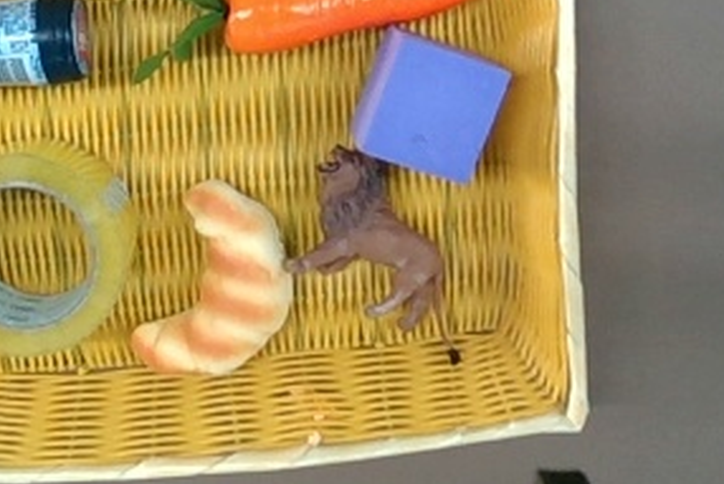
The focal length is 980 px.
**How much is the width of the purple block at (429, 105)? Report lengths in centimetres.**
6.6cm

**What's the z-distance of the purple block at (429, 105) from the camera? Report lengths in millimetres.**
492mm

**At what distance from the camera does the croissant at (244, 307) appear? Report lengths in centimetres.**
53.6cm

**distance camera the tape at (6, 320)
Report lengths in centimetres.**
53.0cm

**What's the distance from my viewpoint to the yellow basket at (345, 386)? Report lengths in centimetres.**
55.5cm

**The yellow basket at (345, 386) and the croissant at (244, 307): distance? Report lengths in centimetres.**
7.6cm

